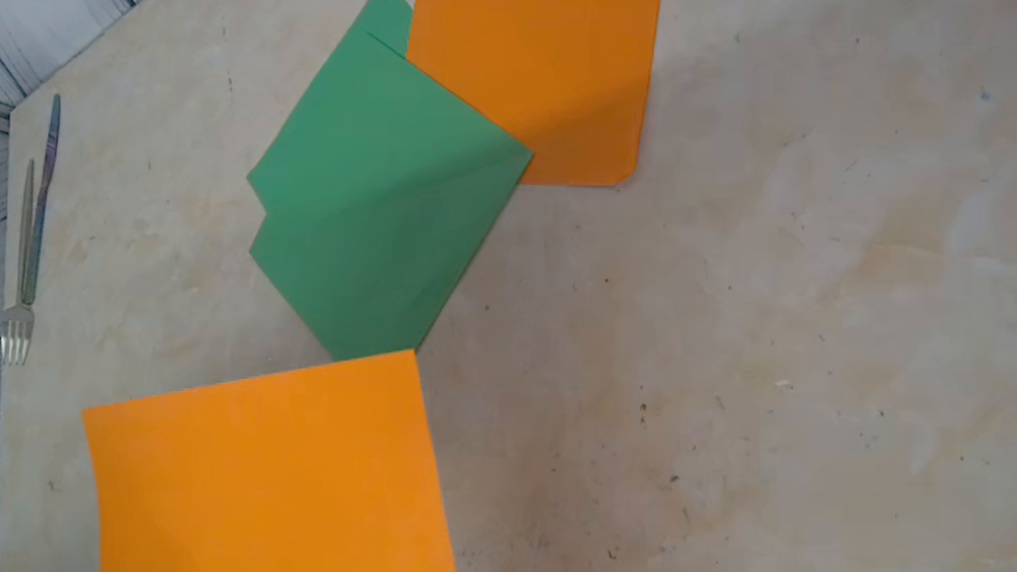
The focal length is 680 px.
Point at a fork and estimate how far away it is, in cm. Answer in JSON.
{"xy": [19, 317], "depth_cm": 70.2}
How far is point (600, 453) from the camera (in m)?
0.370
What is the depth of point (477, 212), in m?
0.436
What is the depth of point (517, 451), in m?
0.395
